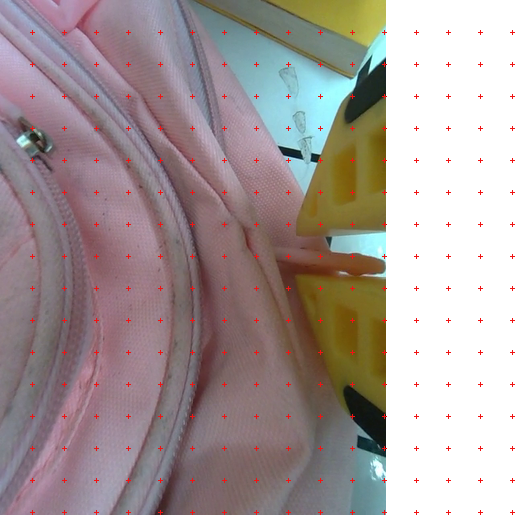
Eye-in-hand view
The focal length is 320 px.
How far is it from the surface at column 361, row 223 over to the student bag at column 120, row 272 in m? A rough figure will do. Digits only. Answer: 0.05
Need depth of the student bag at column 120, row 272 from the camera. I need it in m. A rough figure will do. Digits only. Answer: 0.07
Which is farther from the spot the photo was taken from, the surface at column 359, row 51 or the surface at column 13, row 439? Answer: surface at column 359, row 51
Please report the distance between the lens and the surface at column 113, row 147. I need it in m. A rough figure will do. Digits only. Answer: 0.08
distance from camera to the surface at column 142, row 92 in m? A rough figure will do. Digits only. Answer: 0.09
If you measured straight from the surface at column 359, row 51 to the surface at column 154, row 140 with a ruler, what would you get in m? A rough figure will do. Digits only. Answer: 0.10
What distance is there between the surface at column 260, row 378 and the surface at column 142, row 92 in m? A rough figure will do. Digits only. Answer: 0.08
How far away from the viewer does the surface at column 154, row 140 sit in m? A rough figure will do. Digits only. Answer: 0.08
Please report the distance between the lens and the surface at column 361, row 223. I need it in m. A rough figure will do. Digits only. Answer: 0.06
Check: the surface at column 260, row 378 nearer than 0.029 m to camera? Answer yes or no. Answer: no
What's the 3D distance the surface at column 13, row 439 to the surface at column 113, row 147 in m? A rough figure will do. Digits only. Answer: 0.07
